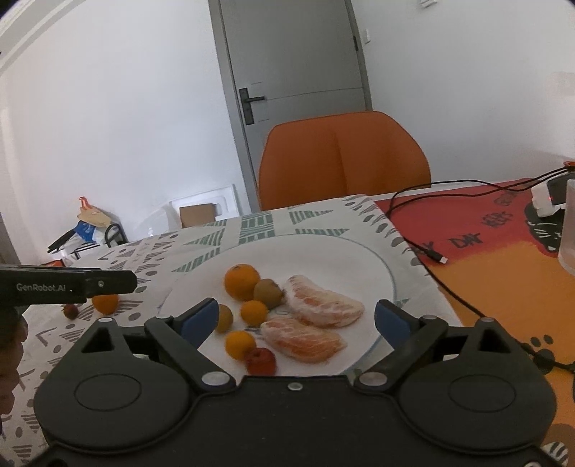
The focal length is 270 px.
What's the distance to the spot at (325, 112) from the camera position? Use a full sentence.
In this image, the depth of the spot at (325, 112) is roughly 1536 millimetres.
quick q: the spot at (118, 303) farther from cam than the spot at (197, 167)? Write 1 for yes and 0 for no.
0
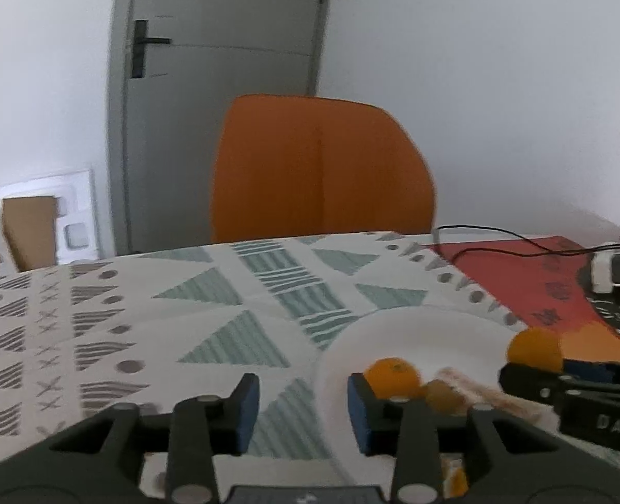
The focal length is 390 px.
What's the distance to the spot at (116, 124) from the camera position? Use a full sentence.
In this image, the depth of the spot at (116, 124) is roughly 1314 millimetres.
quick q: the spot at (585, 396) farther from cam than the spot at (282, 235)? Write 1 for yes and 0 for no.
0
